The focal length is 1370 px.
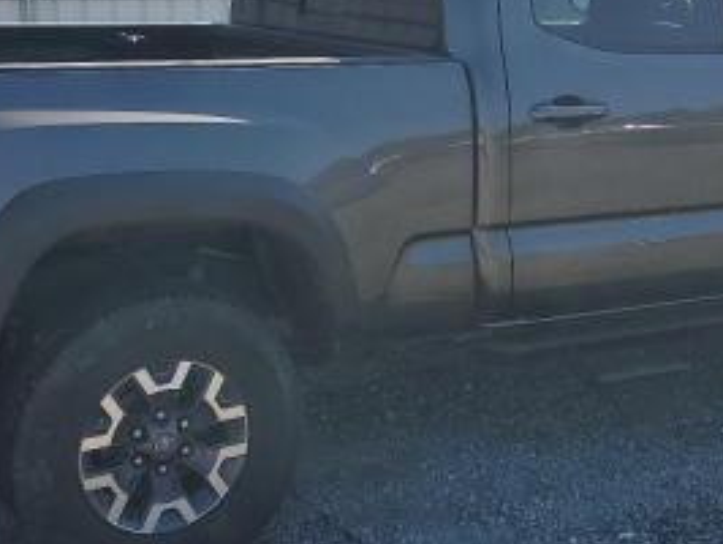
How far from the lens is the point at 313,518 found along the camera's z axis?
4276 mm

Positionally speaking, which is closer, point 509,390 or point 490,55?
point 490,55

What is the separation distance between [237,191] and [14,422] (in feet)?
2.73

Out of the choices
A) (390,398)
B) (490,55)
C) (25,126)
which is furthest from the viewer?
(390,398)

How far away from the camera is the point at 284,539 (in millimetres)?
4120

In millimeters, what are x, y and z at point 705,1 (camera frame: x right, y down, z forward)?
(1168, -919, 4641)

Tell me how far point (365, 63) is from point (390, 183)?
346mm

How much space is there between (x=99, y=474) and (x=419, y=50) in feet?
5.34

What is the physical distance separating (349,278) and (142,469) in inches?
30.9

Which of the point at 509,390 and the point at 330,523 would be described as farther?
the point at 509,390

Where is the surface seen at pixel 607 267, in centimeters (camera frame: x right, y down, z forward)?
(78, -1, 437)

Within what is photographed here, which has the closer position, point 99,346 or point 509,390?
point 99,346

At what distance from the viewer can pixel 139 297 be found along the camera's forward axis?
12.2 ft

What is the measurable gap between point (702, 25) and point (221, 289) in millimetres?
1897

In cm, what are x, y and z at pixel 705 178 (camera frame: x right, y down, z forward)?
(114, -31, 453)

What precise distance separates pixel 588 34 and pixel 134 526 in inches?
81.8

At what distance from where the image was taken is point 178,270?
3.90m

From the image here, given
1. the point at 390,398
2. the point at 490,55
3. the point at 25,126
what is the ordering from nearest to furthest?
the point at 25,126
the point at 490,55
the point at 390,398

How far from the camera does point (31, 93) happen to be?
3415mm

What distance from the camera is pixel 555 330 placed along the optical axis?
438 centimetres

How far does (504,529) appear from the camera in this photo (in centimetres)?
418

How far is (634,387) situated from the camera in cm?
544

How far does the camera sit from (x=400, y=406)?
5.26 meters
